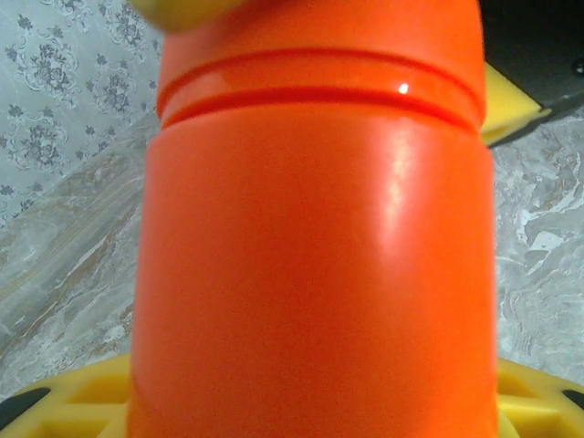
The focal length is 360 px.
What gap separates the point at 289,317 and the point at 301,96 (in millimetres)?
29

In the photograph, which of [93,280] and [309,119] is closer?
[309,119]

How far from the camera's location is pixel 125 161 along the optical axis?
0.434 meters

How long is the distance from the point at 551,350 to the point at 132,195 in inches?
16.64

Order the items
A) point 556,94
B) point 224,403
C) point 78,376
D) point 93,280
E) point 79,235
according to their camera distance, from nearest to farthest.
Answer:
1. point 224,403
2. point 78,376
3. point 556,94
4. point 93,280
5. point 79,235

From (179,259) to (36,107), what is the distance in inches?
17.59

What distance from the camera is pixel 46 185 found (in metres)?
0.425

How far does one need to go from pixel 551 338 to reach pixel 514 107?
277 mm

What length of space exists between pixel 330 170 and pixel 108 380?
59mm

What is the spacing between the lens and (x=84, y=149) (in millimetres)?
453

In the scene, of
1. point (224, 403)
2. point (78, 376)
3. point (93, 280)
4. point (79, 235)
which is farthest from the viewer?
point (79, 235)

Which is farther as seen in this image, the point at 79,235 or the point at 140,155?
the point at 140,155

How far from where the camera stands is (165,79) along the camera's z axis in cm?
5.8

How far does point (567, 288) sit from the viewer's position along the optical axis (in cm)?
31.1

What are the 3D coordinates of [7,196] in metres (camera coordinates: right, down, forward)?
(-0.318, -0.025, 0.390)

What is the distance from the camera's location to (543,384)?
0.202 ft

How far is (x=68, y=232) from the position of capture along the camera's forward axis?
36.9cm

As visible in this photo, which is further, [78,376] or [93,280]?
[93,280]

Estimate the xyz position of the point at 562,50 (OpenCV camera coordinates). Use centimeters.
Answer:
(6.8, -4.3, 9.0)

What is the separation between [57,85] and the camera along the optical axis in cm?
39.7

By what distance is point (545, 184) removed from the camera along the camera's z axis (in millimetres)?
388

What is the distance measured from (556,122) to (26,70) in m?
0.619

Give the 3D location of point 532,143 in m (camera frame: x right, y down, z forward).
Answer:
(0.286, -0.092, 0.430)
